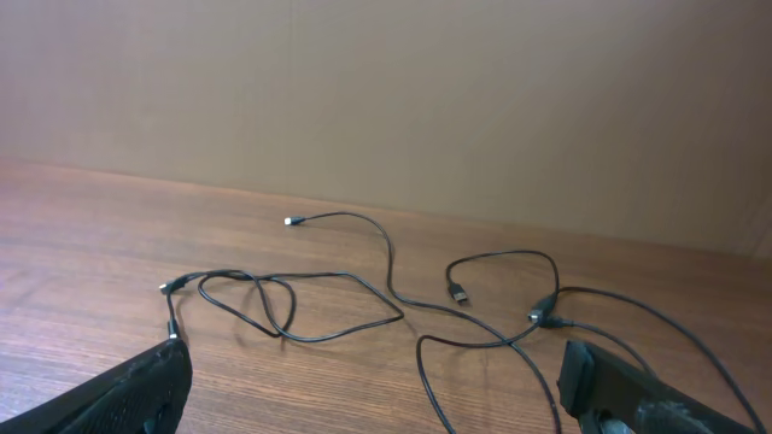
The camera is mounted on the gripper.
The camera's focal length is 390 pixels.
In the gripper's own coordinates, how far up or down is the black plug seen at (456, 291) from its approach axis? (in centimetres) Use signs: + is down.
18.9
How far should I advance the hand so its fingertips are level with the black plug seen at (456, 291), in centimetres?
29.5
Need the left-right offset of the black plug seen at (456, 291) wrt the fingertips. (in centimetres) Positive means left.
-8.1
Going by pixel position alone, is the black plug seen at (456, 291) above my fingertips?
yes
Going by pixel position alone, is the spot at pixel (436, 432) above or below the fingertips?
below
